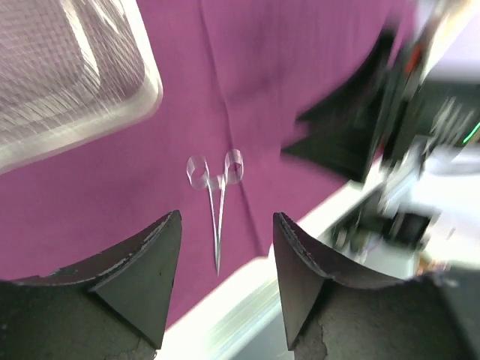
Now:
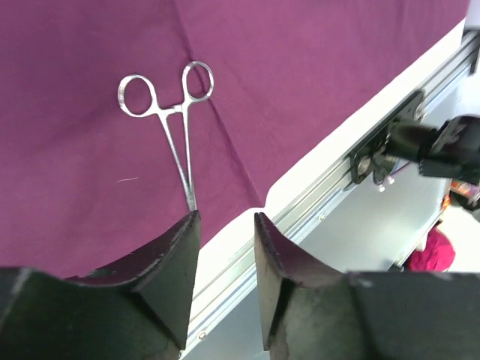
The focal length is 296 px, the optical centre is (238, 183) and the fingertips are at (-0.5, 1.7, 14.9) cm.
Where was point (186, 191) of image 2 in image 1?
[215, 242]
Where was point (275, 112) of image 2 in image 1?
[277, 194]
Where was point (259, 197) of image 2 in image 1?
[264, 248]
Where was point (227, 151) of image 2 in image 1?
[245, 215]
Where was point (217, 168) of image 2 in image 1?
[237, 227]
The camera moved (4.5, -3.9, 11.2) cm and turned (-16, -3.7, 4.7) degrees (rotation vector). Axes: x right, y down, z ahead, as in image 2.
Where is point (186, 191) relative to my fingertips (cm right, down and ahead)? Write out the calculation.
In image 1: (215, 242)
Lens distortion: small
With the camera's turn undone = (215, 242) rotated by (16, 3.7, -4.7) degrees = (236, 159)
Shift in x = 236 - 186 = 50 px
Pixels from centre = 236 - 238 = -2 px
Depth = (focal length × move right - pixels from centre × move ahead) / shift = (296 × 4.5 - (-2) × 11.2) / 50 = (1332 - (-22.4)) / 50 = 1354.4 / 50 = 27.1 cm
Right of the camera = (x - centre x) × depth / focal length = (186 - 238) × 27.1 / 296 = -4.8 cm
Down from the camera = (y - centre y) × depth / focal length = (191 - 183) × 27.1 / 296 = 0.7 cm
Offset = (right, down, depth) - fingertips = (-4.8, 0.7, 27.1) - (-0.5, 1.7, 14.9) = (-4.3, -1.0, 12.2) cm
Between the fingers? no
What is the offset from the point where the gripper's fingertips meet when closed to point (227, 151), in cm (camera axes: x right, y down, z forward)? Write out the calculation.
In image 1: (245, 215)
Lens distortion: small
With the camera's turn undone = (245, 215) rotated by (16, 3.7, -4.7) degrees = (264, 130)
Shift in x = 264 - 227 = 37 px
Pixels from centre = 264 - 238 = 26 px
Depth = (focal length × move right - pixels from centre × move ahead) / shift = (296 × 4.5 - 26 × 11.2) / 37 = (1332 - 291.2) / 37 = 1040.8 / 37 = 28.1 cm
Right of the camera = (x - centre x) × depth / focal length = (227 - 238) × 28.1 / 296 = -1.0 cm
Down from the camera = (y - centre y) × depth / focal length = (151 - 183) × 28.1 / 296 = -3.0 cm
Offset = (right, down, depth) - fingertips = (-1.0, -3.0, 28.1) - (-0.5, 1.7, 14.9) = (-0.5, -4.7, 13.2) cm
Between the fingers? no
